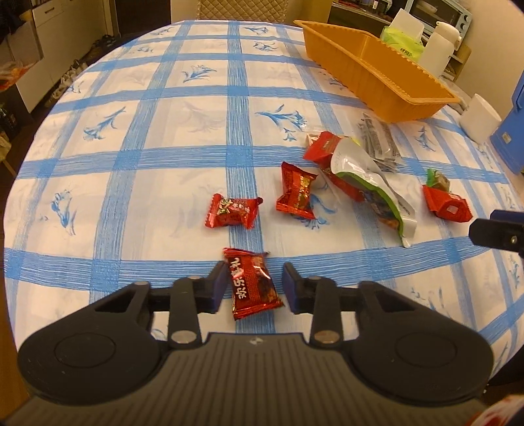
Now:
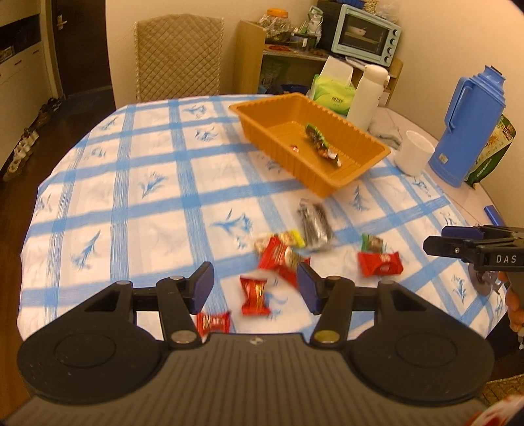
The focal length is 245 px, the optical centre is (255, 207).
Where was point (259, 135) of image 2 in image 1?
[325, 46]
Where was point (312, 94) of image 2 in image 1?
[382, 38]
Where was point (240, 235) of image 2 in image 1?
[289, 129]
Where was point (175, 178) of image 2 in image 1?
[224, 71]
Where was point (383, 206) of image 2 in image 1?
[448, 154]
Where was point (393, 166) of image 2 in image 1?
[458, 127]
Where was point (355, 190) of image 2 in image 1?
[421, 129]
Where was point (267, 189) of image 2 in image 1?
[326, 98]
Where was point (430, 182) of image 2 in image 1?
[492, 156]
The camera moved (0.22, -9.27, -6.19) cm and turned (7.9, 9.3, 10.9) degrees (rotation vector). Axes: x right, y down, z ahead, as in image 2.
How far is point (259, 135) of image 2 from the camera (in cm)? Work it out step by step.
In image 1: (325, 46)
Lens distortion: too large to triangulate
Estimated depth ≈ 44.1 cm
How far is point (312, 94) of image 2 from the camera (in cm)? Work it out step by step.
In image 1: (382, 38)
Lens distortion: too large to triangulate
Estimated depth ≈ 65.2 cm
